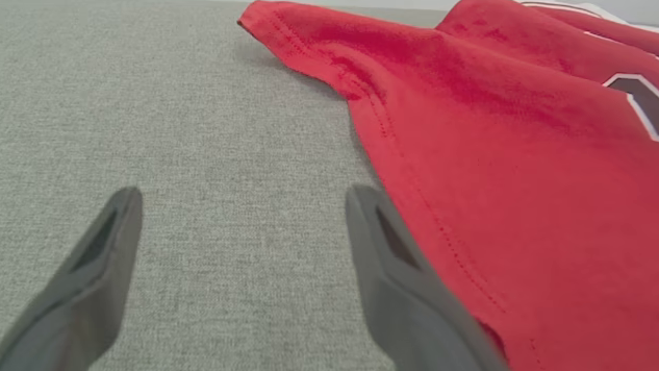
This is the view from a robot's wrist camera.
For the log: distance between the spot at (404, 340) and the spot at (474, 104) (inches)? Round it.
The real-world distance between the spot at (404, 340) and the spot at (474, 104) is approximately 9in.
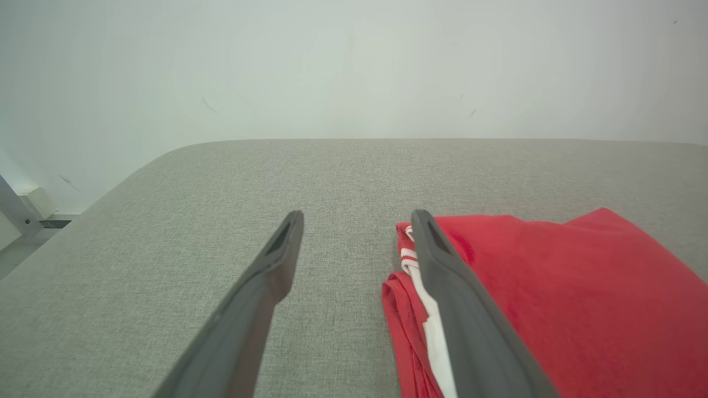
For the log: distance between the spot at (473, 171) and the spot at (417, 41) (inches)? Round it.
The real-world distance between the spot at (473, 171) and the spot at (417, 41) is approximately 14in.
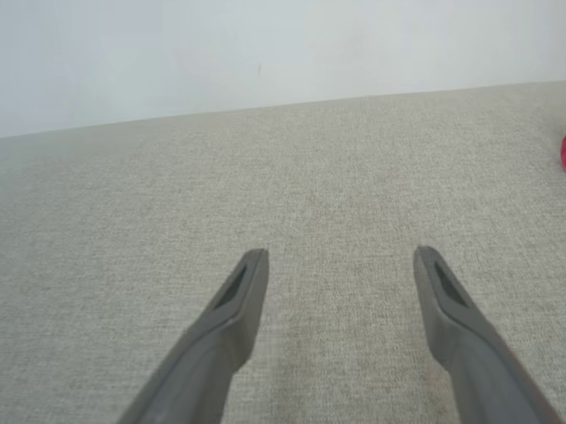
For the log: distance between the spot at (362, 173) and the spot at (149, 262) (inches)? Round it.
The real-world distance between the spot at (362, 173) and the spot at (149, 262) is approximately 5in.
